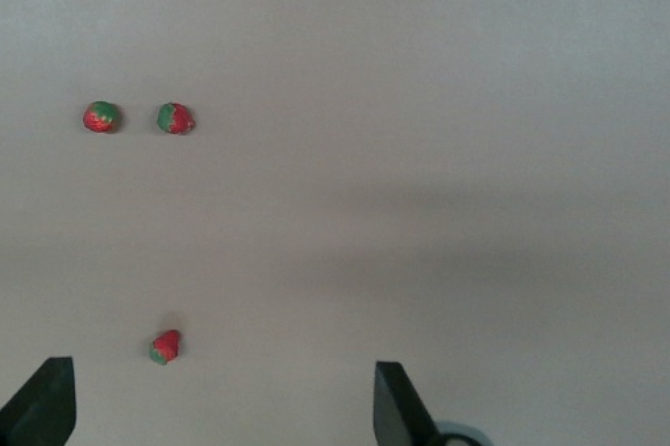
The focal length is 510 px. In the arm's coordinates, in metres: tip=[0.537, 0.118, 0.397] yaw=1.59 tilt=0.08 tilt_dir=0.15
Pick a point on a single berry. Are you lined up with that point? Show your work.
Single berry: at (165, 347)
Where the gripper would land: (245, 168)
Error right in the picture ≈ -0.094 m
Error up in the picture ≈ -0.199 m
Picture right, in the arm's axes = (cos(yaw), sin(yaw)) = (cos(1.59), sin(1.59)) = (-0.019, 1.000)
Picture up, in the arm's axes = (-sin(yaw), cos(yaw)) = (-1.000, -0.019)
Move = error right · picture right + error up · picture up = -0.094 · (-0.019, 1.000) + (-0.199) · (-1.000, -0.019) = (0.201, -0.090) m
New position = tip + move = (0.537, 0.118) + (0.201, -0.090) = (0.738, 0.028) m
Distance to move = √(0.201² + (-0.090)²) = 0.220 m
Lined up (within 0.02 m)? 0.220 ≥ 0.02, so no
